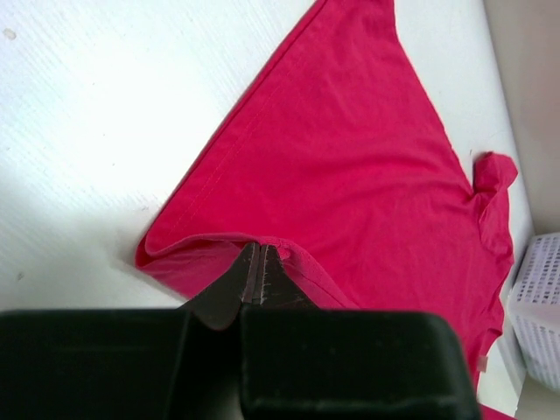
(1) I want to know how far point (85, 126) is from the camera. Answer in a sentence.
Solution: From the lens, point (85, 126) is about 19.2 cm away.
(2) Report the depth value at point (185, 44). Answer in a sentence.
Solution: From the lens, point (185, 44) is about 22.5 cm away.
(3) So which is further, point (152, 375) or point (334, 154)? Answer in a sentence.
Solution: In this photo, of point (152, 375) and point (334, 154), the more distant one is point (334, 154).
(4) Give the 3D distance separating point (471, 316) and point (185, 44). Answer in a sentence.
Solution: Point (185, 44) lies at a distance from point (471, 316) of about 56.9 cm.
(5) What's the z-distance of point (471, 316) from the camera? Answer in a sentence.
Solution: The estimated depth of point (471, 316) from the camera is 54.9 cm.
(6) distance from camera to point (442, 196)? Answer in a sentence.
Solution: The scene depth at point (442, 196) is 45.6 cm.
(7) Point (95, 405): less than 1.6 cm from camera? Yes or no?
Solution: no
(8) How much distance lies between point (85, 126) and point (95, 405), point to point? Answer in a sentence.
Solution: Point (85, 126) and point (95, 405) are 19.8 cm apart.
